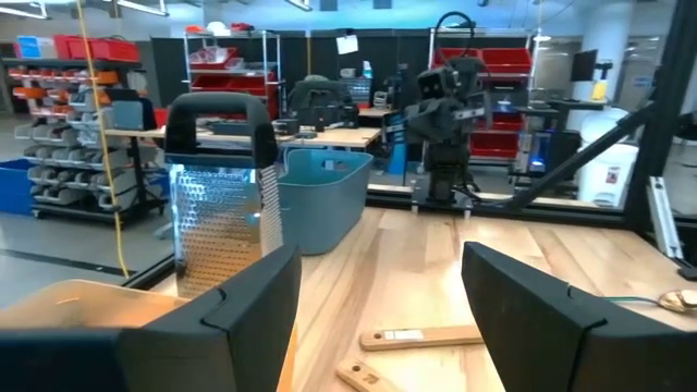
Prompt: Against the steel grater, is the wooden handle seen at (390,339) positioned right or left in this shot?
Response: right

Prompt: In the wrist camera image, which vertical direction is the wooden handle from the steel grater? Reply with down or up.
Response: down

